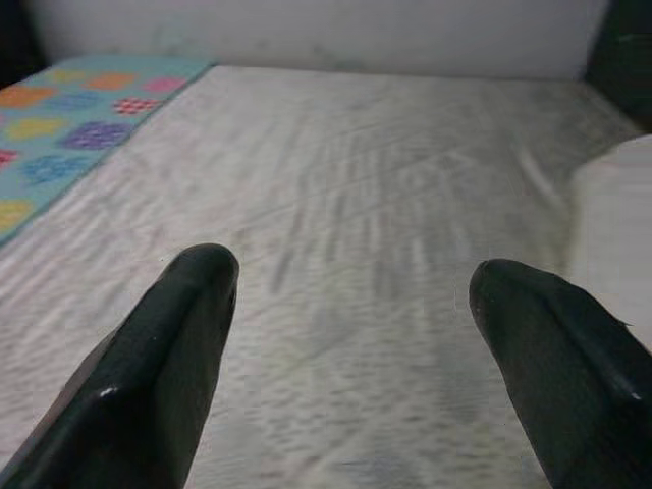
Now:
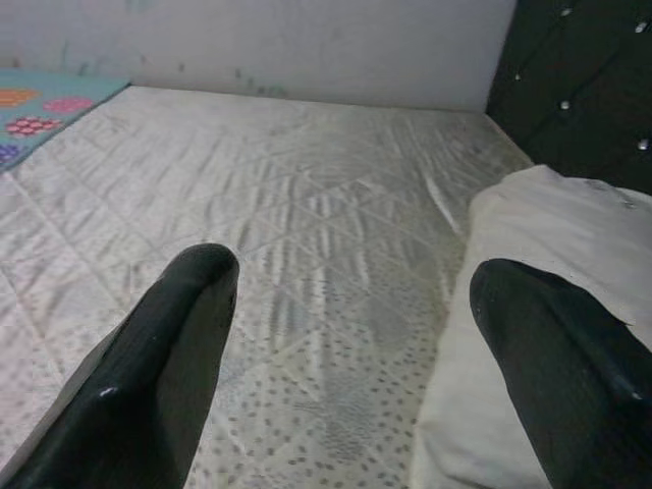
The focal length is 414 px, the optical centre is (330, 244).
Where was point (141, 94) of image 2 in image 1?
[227, 73]
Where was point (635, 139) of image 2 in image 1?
out of view
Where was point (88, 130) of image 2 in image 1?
[183, 108]
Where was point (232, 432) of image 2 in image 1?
[346, 390]
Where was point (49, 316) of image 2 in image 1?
hidden
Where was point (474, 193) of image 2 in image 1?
[574, 165]
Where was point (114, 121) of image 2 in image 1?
[206, 99]
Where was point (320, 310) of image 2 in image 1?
[421, 279]
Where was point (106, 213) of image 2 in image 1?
[209, 184]
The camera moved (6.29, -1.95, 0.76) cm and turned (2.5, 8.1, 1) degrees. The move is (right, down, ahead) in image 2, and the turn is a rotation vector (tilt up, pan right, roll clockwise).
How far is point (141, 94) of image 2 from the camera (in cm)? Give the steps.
In image 1: (227, 73)
Lens distortion: small
With the camera's turn undone = (227, 73) rotated by (-2.5, -8.1, -1) degrees = (162, 89)
Disparity in x = 162 - 141 = 21 px
Pixels from centre = 162 - 330 = -168 px
Depth = (focal length · move right - pixels from centre · move ahead) / disparity = (414 · 6.29 - (-168) · 0.76) / 21 = (2604.06 - (-127.68)) / 21 = 2731.74 / 21 = 130.1 cm
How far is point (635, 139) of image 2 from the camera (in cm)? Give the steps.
In image 1: out of view, so can't triangulate
Depth ≈ 79.9 cm
